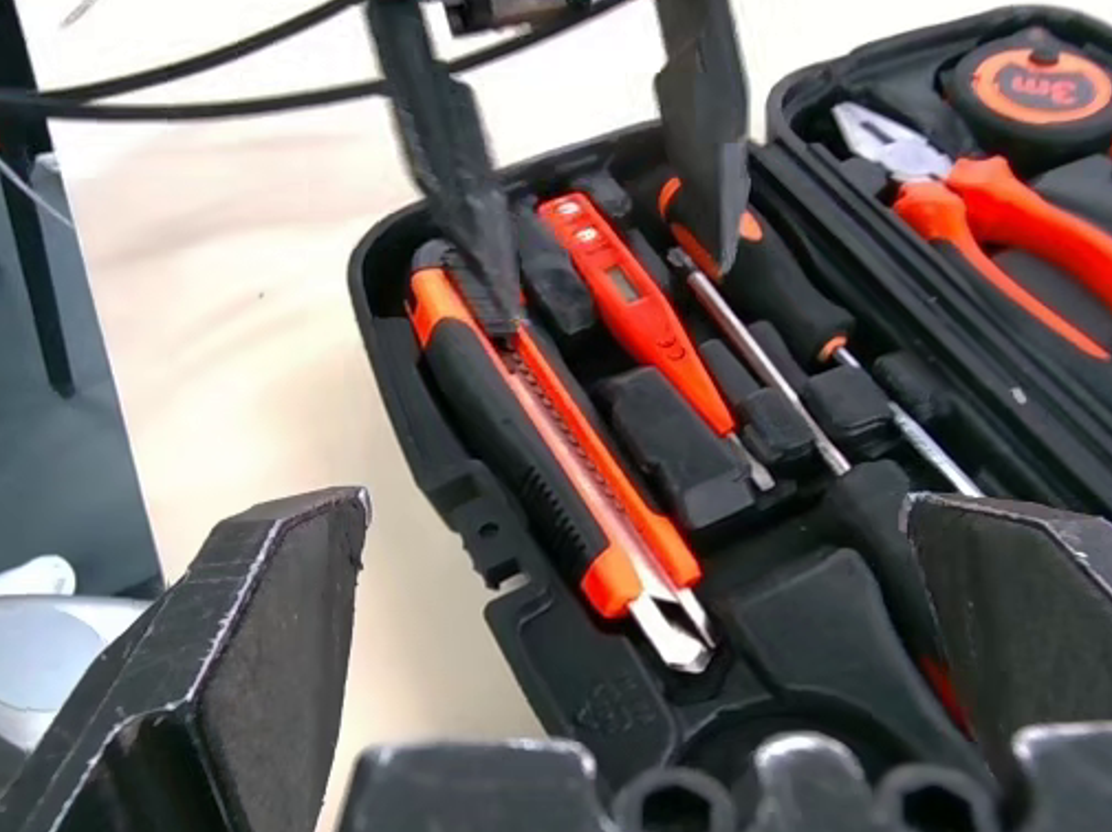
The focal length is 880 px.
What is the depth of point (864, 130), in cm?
29.5
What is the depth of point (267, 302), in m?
0.30
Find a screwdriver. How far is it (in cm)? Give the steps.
Pixel: (637, 309)
Endpoints: (637, 360), (682, 328)
Size in pixels = √((682 − 637)² + (360 − 328)²) = 55 px
Actual size ≈ 1.6 cm
Distance = focal length × actual size / size in pixels = 880 × 1.6 / 55 = 25.6 cm
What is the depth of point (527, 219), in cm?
27.7
